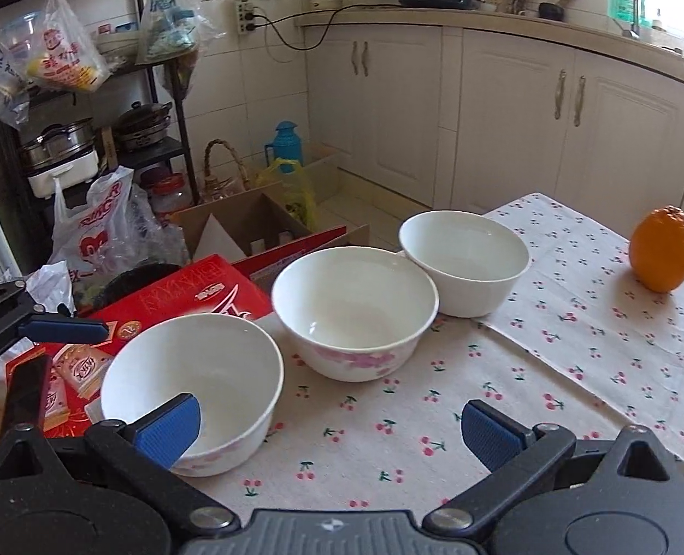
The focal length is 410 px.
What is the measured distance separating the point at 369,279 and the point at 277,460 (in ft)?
0.493

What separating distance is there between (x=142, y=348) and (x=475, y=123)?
121.8 centimetres

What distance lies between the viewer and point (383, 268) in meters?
0.308

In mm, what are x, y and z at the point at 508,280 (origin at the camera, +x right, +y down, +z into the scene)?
(122, 1, 281)

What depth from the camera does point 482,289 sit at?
0.930 ft

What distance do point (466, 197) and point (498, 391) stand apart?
1.180m

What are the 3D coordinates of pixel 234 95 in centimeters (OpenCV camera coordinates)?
(-45.1, -78.6, 157.8)

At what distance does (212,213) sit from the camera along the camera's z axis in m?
1.019

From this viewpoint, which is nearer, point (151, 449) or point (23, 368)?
point (151, 449)

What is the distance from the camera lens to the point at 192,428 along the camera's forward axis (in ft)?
0.379

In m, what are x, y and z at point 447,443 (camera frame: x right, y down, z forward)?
(0.067, 0.103, 0.235)

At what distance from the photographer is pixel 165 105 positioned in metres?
1.252

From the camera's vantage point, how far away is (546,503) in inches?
2.12

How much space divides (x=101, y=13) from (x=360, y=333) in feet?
5.063

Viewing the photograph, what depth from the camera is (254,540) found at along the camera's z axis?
1.85 inches

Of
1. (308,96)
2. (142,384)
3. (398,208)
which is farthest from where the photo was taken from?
(308,96)

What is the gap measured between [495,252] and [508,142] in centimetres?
94.1

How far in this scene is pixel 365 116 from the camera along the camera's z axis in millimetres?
1568

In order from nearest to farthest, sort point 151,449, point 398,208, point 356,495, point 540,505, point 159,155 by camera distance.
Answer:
point 540,505, point 151,449, point 356,495, point 159,155, point 398,208

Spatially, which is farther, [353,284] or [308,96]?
[308,96]

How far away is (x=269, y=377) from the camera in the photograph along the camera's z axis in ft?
0.745

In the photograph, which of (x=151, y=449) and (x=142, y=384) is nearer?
(x=151, y=449)

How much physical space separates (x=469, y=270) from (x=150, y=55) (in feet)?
3.668
